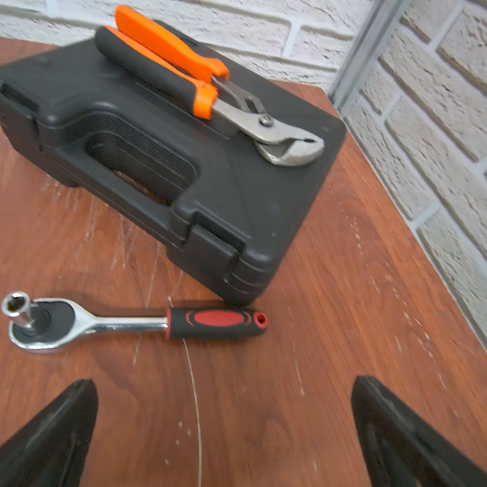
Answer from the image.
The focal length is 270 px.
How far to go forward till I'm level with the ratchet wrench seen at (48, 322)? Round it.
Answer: Approx. 0.05 m.
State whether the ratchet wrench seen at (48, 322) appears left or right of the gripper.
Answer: Left, that's it.
